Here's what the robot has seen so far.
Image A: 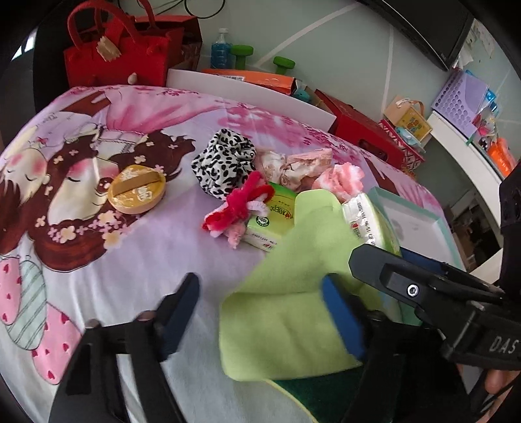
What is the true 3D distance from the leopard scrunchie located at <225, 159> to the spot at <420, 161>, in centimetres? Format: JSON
{"value_cm": 91.2}
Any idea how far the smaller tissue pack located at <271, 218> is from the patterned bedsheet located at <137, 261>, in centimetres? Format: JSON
{"value_cm": 10.7}
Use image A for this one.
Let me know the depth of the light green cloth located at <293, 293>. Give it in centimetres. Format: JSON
{"value_cm": 12.3}
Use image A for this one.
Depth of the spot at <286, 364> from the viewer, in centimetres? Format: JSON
{"value_cm": 9.7}
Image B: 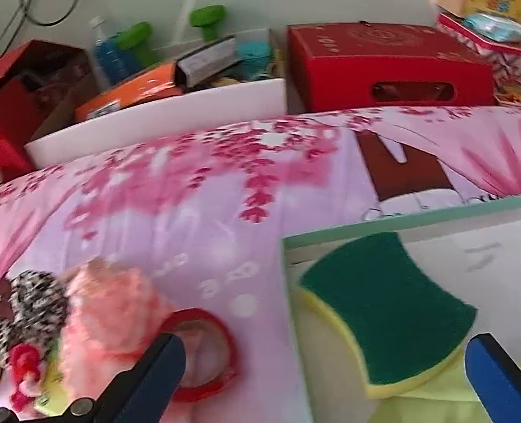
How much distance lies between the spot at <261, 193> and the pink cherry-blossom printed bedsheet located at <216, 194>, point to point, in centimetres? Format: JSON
{"value_cm": 4.4}
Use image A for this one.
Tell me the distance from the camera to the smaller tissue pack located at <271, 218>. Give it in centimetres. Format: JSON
{"value_cm": 15.8}
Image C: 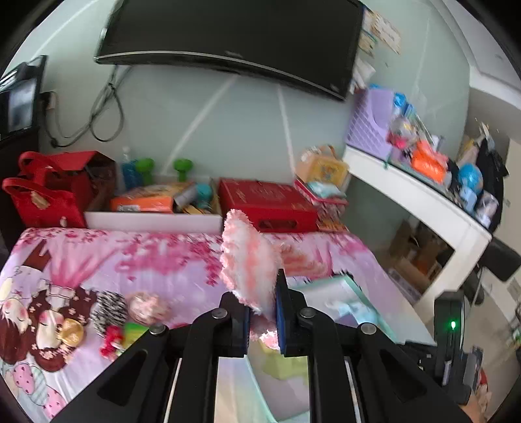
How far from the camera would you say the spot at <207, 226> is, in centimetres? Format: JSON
{"value_cm": 53.5}
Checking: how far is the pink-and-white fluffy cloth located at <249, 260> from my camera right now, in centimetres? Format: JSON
{"value_cm": 10.5}
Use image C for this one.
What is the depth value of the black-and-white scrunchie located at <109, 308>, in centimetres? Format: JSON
{"value_cm": 23.2}
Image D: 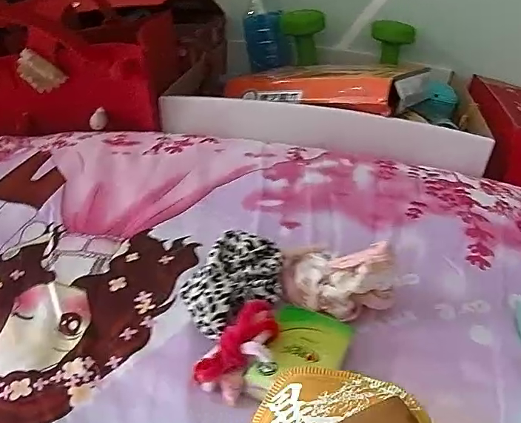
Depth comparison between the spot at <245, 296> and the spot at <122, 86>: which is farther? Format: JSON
{"value": "spot at <122, 86>"}
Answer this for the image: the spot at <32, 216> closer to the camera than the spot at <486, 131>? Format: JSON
{"value": true}
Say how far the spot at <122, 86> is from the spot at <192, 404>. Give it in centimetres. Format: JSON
{"value_cm": 40.4}
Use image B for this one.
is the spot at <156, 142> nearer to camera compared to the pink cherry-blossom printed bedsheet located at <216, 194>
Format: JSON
{"value": false}
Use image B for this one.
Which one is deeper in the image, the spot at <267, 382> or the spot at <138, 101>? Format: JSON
{"value": "spot at <138, 101>"}
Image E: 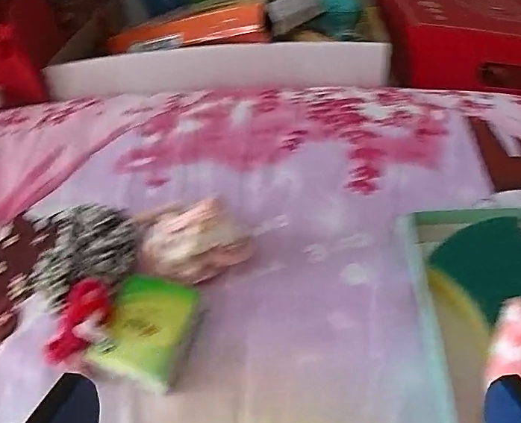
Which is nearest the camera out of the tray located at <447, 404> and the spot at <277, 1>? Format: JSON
{"value": "tray located at <447, 404>"}
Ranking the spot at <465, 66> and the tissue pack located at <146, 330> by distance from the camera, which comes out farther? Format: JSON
{"value": "spot at <465, 66>"}
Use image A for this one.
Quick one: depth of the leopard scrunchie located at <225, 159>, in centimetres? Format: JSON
{"value_cm": 14.3}
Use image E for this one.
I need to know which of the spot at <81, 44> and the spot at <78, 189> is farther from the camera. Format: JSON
{"value": "spot at <81, 44>"}
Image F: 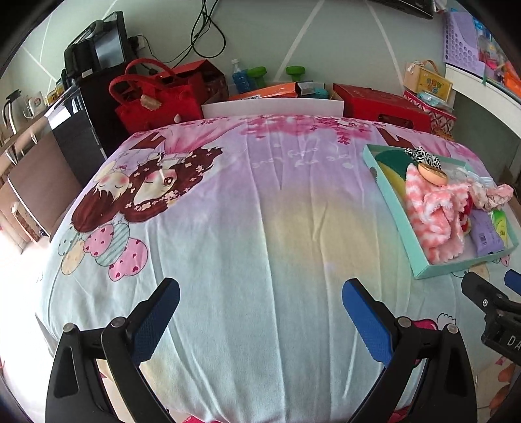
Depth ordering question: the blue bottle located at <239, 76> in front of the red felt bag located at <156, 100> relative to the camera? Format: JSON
{"value": false}
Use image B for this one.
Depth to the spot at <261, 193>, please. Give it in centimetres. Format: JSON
{"value_cm": 30.6}
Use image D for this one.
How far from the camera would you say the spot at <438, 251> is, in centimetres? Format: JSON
{"value_cm": 37.0}
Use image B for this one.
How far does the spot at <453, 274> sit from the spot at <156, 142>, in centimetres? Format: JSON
{"value_cm": 36.2}
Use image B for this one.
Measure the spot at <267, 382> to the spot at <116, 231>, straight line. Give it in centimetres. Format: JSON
{"value_cm": 20.0}
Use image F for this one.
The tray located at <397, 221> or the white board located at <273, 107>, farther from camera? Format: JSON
{"value": "white board"}
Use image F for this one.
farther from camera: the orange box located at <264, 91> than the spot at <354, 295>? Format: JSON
{"value": true}
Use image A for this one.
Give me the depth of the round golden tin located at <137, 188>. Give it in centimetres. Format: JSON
{"value_cm": 13.7}
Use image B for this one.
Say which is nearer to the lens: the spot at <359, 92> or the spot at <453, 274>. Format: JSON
{"value": "spot at <453, 274>"}
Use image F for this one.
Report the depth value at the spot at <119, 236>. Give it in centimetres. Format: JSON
{"value_cm": 23.3}
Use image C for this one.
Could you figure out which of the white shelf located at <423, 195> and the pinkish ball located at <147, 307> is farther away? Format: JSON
{"value": "white shelf"}
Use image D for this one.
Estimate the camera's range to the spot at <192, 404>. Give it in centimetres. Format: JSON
{"value_cm": 24.5}
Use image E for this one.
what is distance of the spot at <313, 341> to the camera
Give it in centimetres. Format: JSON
{"value_cm": 26.0}
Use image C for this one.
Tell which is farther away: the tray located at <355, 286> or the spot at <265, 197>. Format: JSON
{"value": "spot at <265, 197>"}
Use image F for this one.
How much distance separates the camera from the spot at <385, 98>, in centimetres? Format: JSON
{"value_cm": 49.8}
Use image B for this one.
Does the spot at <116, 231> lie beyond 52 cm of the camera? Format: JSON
{"value": false}
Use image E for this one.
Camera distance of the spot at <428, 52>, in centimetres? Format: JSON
{"value_cm": 51.5}
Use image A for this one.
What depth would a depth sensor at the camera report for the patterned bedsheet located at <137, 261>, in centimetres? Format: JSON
{"value_cm": 12.1}
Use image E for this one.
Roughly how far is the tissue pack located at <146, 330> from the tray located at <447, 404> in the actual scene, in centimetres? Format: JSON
{"value_cm": 16.6}
